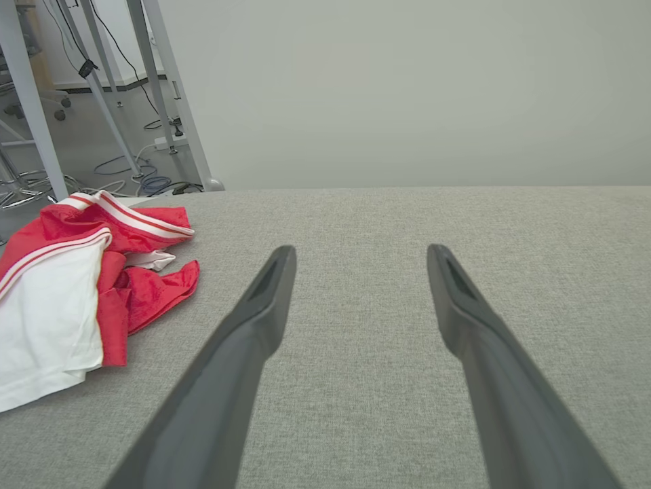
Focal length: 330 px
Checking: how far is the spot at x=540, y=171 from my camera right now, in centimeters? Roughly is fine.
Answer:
Its depth is about 62 cm.
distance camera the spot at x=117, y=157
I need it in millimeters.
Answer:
Somewhere near 1580 mm.
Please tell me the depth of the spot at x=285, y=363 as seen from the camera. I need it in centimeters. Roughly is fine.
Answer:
I'd say 25 cm.
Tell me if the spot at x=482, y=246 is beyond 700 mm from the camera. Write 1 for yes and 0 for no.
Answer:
0
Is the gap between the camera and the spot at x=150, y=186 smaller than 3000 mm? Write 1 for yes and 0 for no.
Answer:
1
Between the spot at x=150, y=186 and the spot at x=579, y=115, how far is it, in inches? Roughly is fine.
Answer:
approx 54 in
